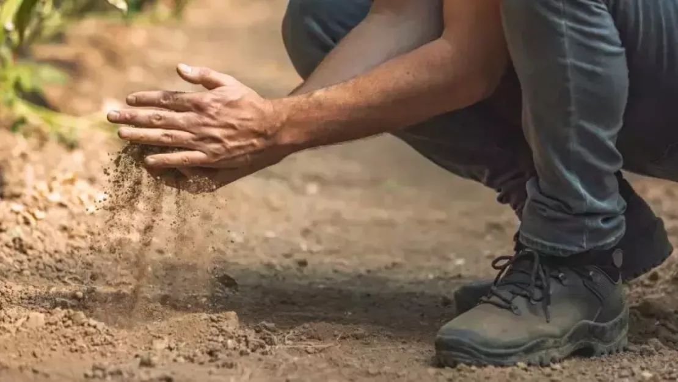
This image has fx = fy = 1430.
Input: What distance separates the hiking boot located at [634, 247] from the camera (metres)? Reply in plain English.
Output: The hiking boot located at [634, 247] sits about 1.74 m away.
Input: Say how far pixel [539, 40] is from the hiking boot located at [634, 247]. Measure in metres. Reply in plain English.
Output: About 0.34 m, straight-line.
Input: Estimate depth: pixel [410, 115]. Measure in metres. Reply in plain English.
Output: It's about 1.65 m away.
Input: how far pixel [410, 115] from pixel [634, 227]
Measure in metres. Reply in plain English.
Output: About 0.32 m.
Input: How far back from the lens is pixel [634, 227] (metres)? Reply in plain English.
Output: Estimated at 1.75 m.
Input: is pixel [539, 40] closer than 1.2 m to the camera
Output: No.
